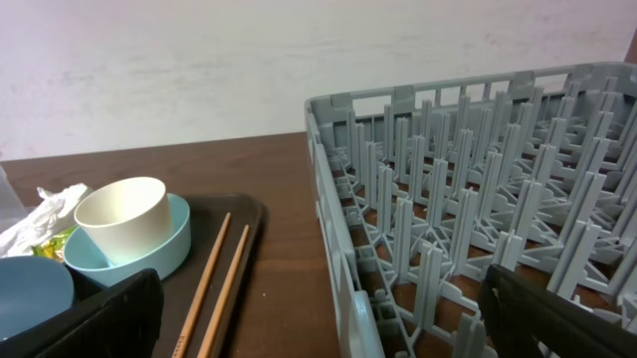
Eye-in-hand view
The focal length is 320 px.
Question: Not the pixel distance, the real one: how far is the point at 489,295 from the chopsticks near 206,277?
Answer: It's about 29 cm.

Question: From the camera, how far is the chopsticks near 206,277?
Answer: About 32 cm from the camera.

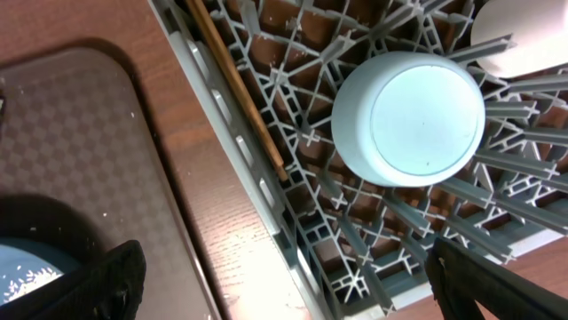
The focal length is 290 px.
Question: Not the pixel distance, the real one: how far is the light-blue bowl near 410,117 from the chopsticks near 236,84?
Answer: It's about 15 cm.

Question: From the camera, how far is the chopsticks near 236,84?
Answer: About 27 cm from the camera.

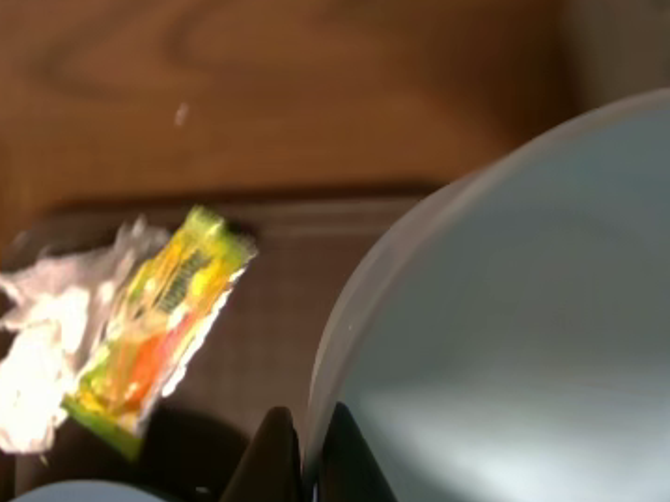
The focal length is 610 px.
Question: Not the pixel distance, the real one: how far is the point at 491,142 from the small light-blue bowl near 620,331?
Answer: It's about 21 cm.

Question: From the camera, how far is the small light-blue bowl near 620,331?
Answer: About 14 cm from the camera.

